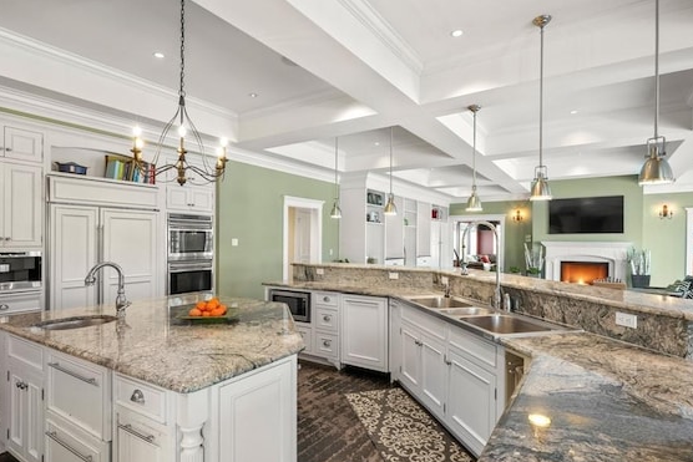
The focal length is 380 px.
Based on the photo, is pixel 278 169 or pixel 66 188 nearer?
pixel 66 188

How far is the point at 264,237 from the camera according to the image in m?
5.99

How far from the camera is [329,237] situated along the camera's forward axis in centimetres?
742

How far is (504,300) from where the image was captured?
2.84m

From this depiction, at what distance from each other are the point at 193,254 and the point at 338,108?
103 inches

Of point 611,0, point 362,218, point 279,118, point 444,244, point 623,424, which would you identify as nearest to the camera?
point 623,424

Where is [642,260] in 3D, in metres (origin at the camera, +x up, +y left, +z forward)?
(-0.60, -5.89, 7.39)

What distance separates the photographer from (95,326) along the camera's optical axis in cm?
209

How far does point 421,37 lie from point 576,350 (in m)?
2.42

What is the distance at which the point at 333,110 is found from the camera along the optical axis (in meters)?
4.11

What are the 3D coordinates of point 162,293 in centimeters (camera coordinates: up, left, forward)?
(-75, 221, 453)

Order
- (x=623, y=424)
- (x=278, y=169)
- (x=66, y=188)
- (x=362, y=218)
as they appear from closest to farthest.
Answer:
1. (x=623, y=424)
2. (x=66, y=188)
3. (x=278, y=169)
4. (x=362, y=218)

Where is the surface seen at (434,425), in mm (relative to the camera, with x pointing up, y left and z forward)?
(-1445, -653, 2737)

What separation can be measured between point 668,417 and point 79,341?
231cm

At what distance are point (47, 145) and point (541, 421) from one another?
4.61 m

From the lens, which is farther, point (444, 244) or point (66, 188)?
point (444, 244)

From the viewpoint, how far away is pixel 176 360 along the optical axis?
60.6 inches

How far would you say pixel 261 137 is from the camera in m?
4.80

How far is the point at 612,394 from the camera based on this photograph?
49.1 inches

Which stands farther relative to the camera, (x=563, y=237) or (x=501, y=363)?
(x=563, y=237)

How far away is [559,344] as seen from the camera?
190 centimetres

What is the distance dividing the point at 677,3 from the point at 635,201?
6376 millimetres

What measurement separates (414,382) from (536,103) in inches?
130
